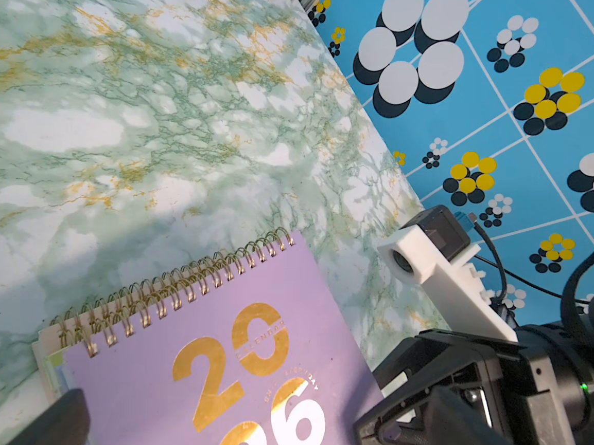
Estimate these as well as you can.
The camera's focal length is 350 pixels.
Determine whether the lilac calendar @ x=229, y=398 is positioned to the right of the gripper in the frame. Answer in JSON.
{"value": false}

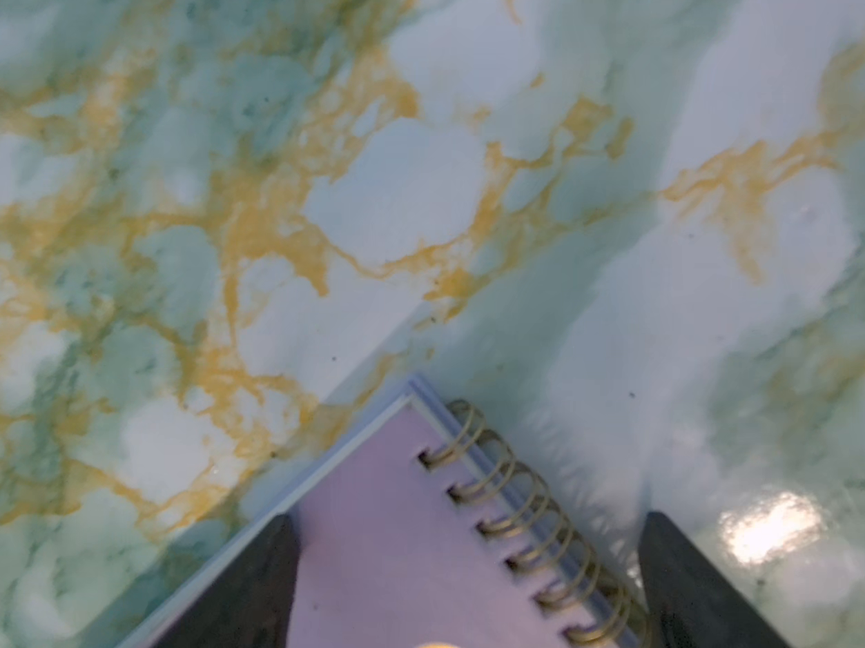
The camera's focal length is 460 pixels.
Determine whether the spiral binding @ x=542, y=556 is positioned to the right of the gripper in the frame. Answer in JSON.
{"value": true}

